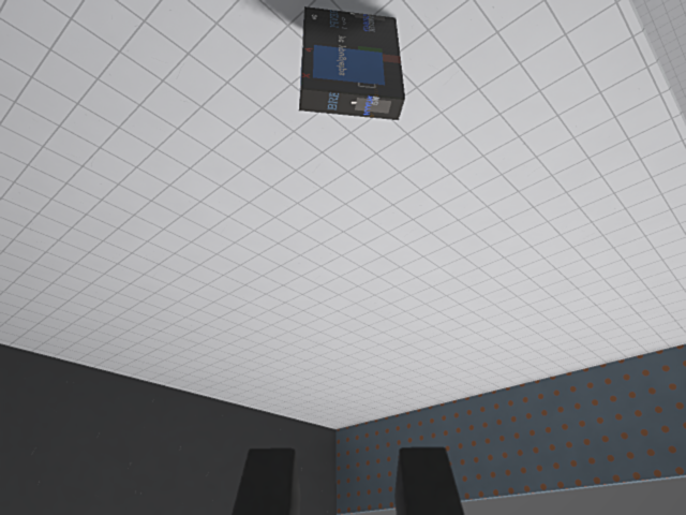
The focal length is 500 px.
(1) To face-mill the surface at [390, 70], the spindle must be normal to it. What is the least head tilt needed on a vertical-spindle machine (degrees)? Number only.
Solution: 90
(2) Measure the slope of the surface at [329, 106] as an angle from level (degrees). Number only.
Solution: 0
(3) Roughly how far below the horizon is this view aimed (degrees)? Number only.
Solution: 32
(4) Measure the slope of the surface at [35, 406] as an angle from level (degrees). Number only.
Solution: 90
